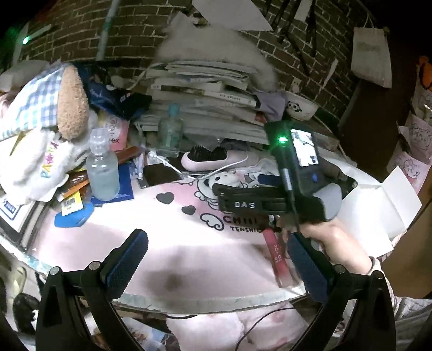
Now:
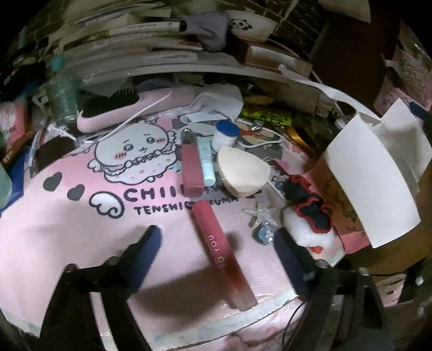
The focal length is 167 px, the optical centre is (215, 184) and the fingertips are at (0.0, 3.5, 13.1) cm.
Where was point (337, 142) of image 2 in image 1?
[344, 203]
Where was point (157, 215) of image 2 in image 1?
[243, 232]
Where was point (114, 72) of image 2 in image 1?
[211, 130]
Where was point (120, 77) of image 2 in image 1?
[215, 135]
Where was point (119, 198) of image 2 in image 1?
[220, 219]
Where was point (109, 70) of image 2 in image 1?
[208, 128]
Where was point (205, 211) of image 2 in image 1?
[269, 234]
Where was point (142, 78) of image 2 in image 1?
[228, 140]
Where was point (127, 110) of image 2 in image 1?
[219, 163]
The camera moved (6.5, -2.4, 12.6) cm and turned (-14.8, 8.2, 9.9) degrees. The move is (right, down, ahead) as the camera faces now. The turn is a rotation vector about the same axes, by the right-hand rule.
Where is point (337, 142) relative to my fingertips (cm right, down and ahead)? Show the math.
Same point in image 1: (344, 203)
Lens distortion: too large to triangulate
Estimated depth: about 14.5 cm
Right of the camera: about 13.6 cm
Down from the camera: about -4.6 cm
Offset = (right, down, depth) - fingertips = (13.6, -4.6, 14.5) - (0.0, 3.5, 13.1) = (13.6, -8.1, 1.4) cm
Would the fingertips close on that exact spot? no
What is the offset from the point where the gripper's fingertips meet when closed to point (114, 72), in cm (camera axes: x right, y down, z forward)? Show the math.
Same point in image 1: (211, 130)
Lens distortion: too large to triangulate
Estimated depth: about 16.6 cm
Right of the camera: about -14.7 cm
Down from the camera: about -16.2 cm
Offset = (right, down, depth) - fingertips = (-14.7, -16.2, 16.6) - (0.0, 3.5, 13.1) = (-14.7, -19.7, 3.5) cm
Would the fingertips close on that exact spot? no
